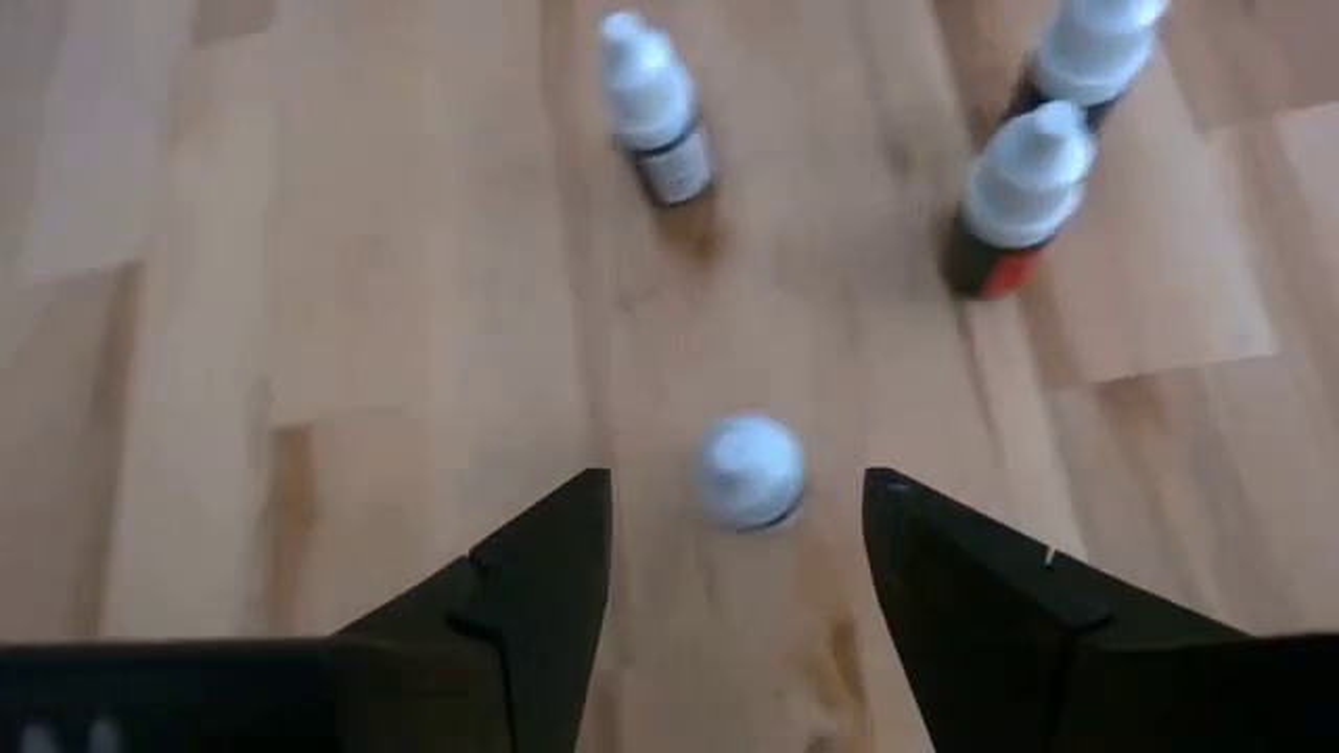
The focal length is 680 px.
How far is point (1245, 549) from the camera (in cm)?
12.0
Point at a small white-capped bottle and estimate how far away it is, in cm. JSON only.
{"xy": [1095, 51], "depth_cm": 11.4}
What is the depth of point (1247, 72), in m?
0.144
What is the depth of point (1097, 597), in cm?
6.3
